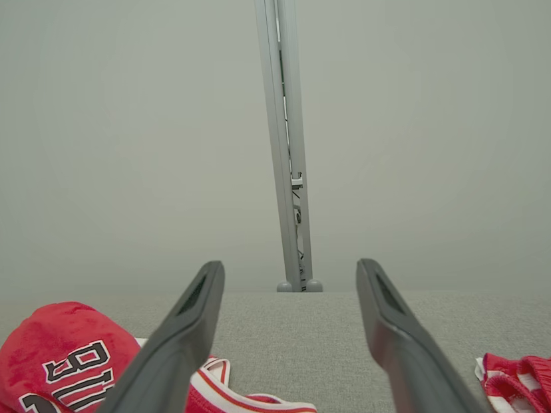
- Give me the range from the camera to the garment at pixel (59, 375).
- 270 mm
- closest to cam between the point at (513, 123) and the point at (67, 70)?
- the point at (513, 123)
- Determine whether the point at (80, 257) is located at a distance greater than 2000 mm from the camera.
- no
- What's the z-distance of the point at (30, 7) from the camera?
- 709 mm
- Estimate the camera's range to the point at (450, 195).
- 681 mm
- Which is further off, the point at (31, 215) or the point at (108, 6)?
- the point at (31, 215)
